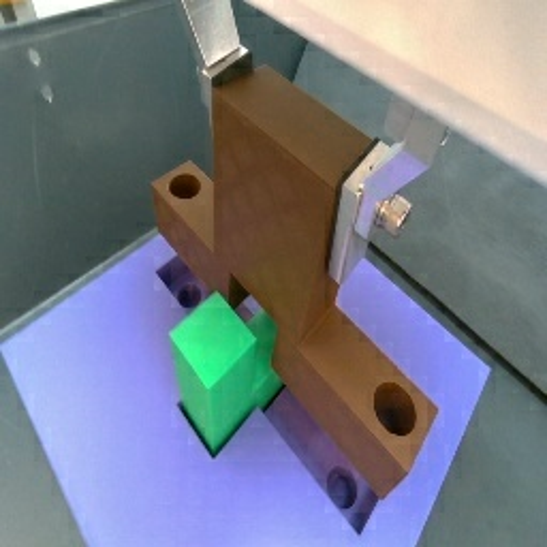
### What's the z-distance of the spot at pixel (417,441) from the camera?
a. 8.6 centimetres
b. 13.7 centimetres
b.

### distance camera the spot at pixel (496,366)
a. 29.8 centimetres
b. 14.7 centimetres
a.

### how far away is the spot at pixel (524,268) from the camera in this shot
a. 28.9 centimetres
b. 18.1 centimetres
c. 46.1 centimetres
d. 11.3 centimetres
a.

